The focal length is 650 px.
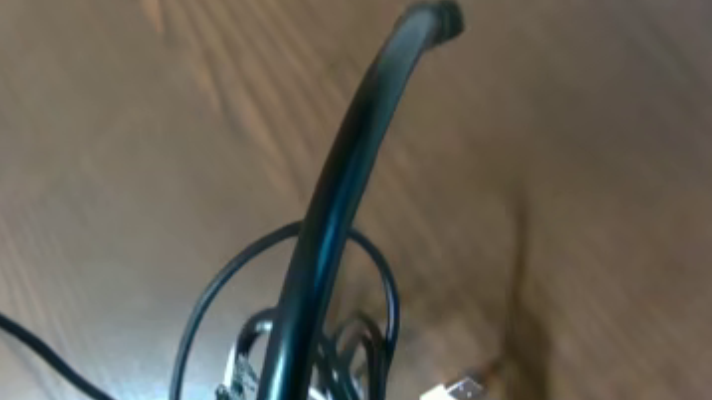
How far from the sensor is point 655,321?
0.336 meters

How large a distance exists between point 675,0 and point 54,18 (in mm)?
385

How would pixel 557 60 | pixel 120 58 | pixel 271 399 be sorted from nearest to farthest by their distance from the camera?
pixel 271 399, pixel 557 60, pixel 120 58

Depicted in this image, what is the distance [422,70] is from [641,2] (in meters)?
0.119

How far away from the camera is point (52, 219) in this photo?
390 millimetres

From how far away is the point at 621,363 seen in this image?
0.332 m

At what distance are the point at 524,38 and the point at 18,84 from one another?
1.080ft

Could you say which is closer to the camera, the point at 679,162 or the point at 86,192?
the point at 679,162

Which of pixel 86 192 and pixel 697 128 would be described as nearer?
pixel 697 128

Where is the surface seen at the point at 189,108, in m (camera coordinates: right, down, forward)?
(-0.105, -0.058, 0.400)

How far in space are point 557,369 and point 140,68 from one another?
0.305m

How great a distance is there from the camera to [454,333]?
1.127 ft

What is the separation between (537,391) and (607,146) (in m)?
0.132

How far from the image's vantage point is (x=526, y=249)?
1.155ft

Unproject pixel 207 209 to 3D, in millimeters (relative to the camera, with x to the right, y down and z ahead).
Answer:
(-89, 6, 379)

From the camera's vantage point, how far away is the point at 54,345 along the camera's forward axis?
366 mm

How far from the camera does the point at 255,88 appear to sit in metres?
0.399

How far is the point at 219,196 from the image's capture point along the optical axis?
0.381m

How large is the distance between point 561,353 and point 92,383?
257 millimetres

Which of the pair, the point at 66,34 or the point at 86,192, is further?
the point at 66,34

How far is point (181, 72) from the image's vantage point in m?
0.408

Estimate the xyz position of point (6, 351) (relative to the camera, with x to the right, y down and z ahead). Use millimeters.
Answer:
(-217, 94, 369)

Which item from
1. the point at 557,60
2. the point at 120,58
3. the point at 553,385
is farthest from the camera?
the point at 120,58
